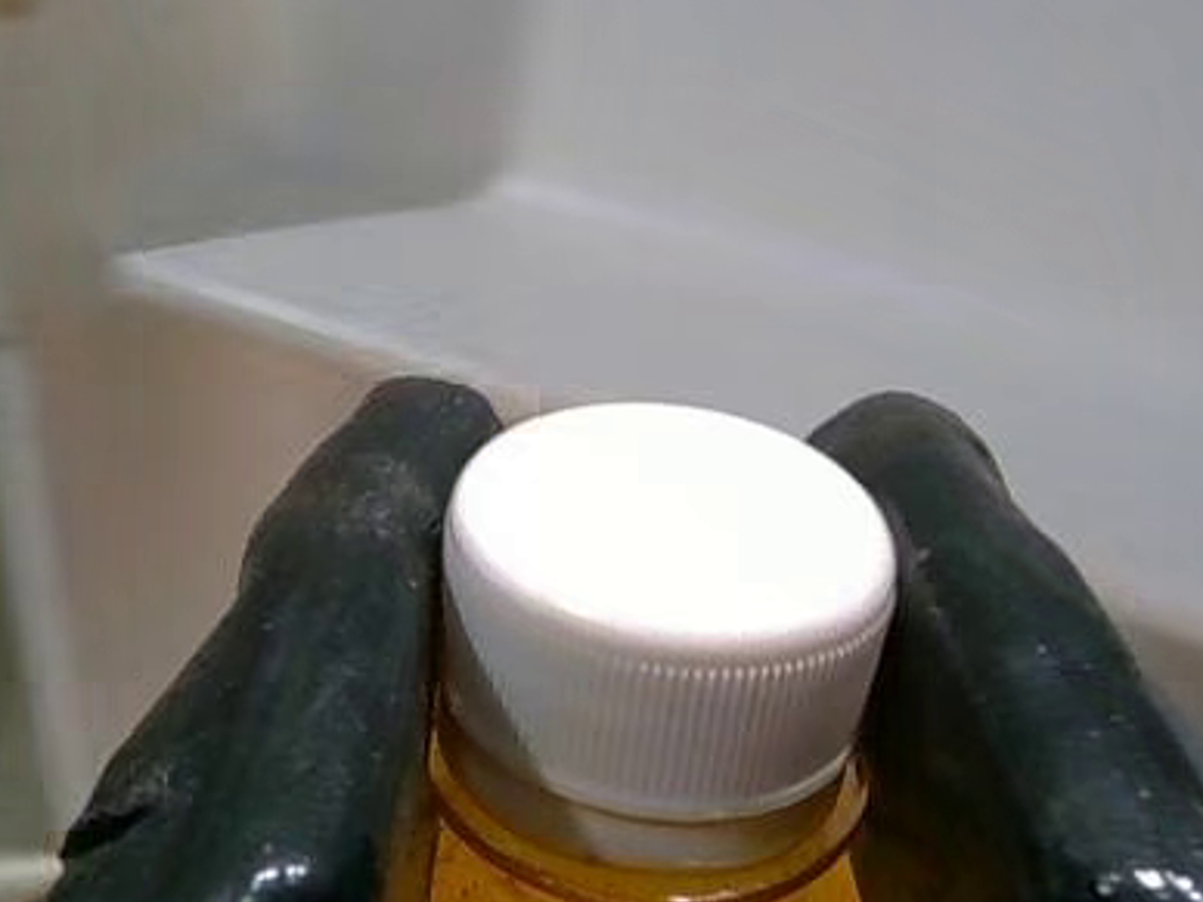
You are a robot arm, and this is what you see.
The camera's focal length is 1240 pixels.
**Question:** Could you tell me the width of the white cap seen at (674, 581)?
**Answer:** I'd put it at 2.5 centimeters.

